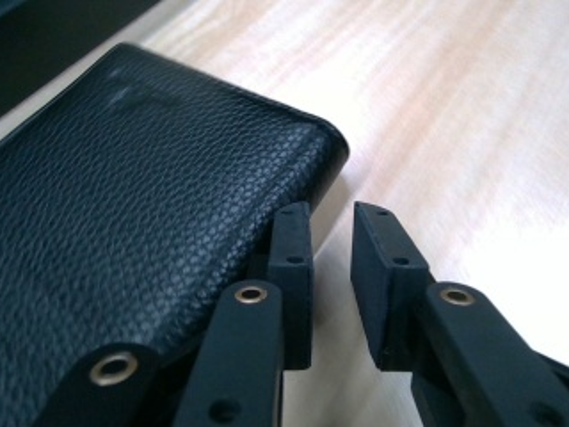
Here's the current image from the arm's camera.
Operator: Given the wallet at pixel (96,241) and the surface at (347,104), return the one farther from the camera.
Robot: The surface at (347,104) is more distant.
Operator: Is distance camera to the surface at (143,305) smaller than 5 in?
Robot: yes
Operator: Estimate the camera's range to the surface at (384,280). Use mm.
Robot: 71 mm, roughly.
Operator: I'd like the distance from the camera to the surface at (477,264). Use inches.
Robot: 4.3 in from the camera.
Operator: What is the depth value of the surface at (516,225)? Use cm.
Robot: Close to 11.5 cm.
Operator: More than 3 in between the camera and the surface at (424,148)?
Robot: yes
